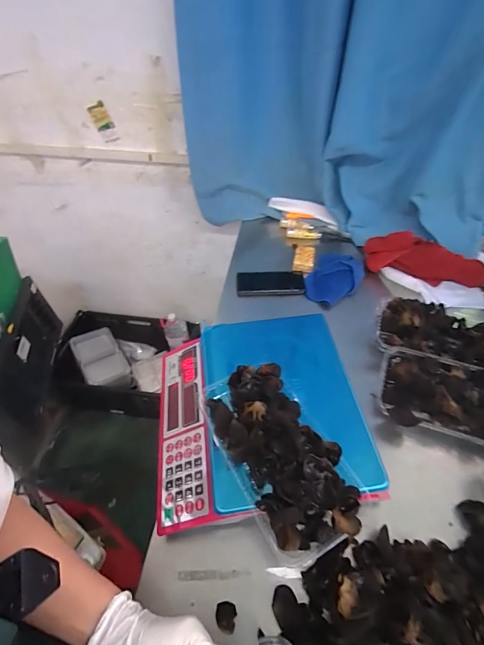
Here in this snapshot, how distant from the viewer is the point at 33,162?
1.121m

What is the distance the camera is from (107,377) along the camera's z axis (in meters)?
1.405

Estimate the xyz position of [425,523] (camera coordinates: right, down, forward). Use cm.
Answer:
(27.3, 29.9, 49.3)

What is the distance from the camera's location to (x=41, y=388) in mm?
1070

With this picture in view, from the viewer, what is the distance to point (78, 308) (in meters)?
1.575

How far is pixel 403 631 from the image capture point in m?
0.358

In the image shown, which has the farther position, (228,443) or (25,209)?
(25,209)

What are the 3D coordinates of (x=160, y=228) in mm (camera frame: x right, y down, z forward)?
(-295, -340, 1202)

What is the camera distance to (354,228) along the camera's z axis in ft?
2.994

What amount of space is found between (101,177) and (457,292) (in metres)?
1.108

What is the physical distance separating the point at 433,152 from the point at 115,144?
0.880 m

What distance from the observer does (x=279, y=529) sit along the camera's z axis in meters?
0.375

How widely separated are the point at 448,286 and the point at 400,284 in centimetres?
11.6

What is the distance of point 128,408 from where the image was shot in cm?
145.4

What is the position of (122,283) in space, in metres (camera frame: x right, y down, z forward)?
(-0.523, -0.170, 1.444)

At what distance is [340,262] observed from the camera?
0.811 m

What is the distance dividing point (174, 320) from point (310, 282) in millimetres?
805

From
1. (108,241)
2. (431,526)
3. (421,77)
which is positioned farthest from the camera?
(108,241)

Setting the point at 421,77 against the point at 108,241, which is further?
the point at 108,241

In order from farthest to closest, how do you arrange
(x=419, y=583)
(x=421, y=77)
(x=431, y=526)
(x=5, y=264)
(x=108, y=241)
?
(x=108, y=241), (x=5, y=264), (x=421, y=77), (x=431, y=526), (x=419, y=583)

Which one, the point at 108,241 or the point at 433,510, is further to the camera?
the point at 108,241

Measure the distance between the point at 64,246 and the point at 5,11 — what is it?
0.680m

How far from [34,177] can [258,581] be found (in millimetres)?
1338
